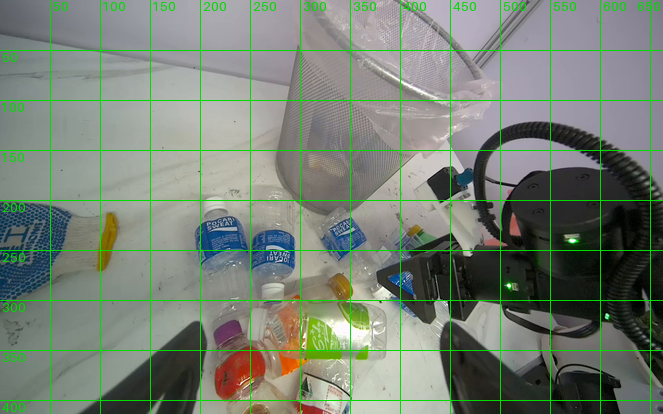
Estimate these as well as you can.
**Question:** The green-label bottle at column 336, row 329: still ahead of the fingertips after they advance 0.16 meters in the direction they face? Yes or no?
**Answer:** No

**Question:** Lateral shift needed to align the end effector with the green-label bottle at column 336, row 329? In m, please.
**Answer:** Right 0.015 meters

